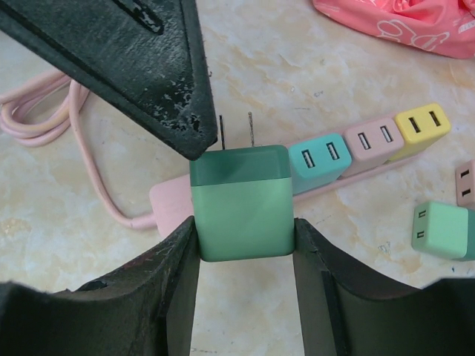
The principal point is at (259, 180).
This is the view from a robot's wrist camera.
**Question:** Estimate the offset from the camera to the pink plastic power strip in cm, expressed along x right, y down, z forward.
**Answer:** (-6.6, 1.0, 23.7)

